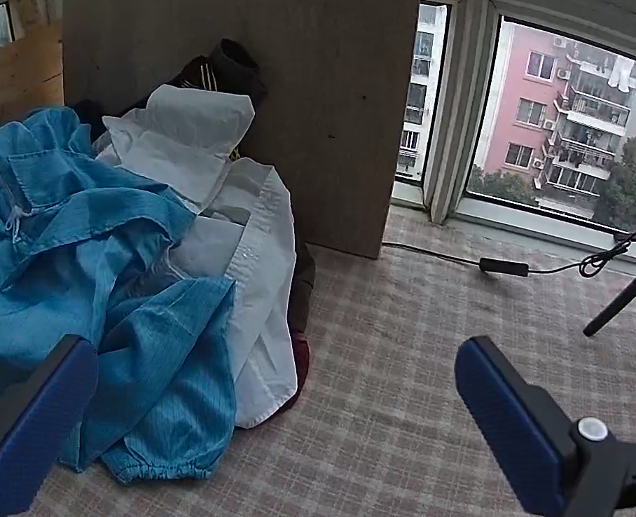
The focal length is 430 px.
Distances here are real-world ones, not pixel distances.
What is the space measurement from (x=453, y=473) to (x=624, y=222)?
0.516 meters

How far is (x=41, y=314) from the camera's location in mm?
321

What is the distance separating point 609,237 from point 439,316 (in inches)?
14.53

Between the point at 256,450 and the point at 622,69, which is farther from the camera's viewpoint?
the point at 622,69

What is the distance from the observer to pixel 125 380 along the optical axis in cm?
33.6

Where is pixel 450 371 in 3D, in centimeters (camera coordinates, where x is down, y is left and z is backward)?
(12.5, -14.5, -44.5)

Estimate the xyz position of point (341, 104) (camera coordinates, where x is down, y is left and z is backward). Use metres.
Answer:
(-0.179, -0.030, -0.483)

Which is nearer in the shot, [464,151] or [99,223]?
[99,223]

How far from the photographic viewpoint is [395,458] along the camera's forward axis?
370 millimetres

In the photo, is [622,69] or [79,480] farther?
[622,69]

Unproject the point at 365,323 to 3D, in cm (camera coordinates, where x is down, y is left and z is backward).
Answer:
(7.5, -5.5, -49.0)

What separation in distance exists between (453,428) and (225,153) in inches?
15.02

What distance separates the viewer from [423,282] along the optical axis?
0.543m

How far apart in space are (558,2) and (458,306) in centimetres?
38.6

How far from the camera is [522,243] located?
0.608 m

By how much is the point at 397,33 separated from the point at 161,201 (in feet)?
1.019

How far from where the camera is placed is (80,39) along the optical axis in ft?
1.753

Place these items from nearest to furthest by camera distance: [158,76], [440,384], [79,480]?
1. [79,480]
2. [440,384]
3. [158,76]

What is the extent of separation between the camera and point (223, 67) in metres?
0.468

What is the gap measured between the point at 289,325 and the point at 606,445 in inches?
16.10

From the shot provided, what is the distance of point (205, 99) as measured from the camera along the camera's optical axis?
1.498 ft

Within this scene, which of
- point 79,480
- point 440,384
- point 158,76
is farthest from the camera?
point 158,76

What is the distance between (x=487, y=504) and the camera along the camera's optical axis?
331 millimetres
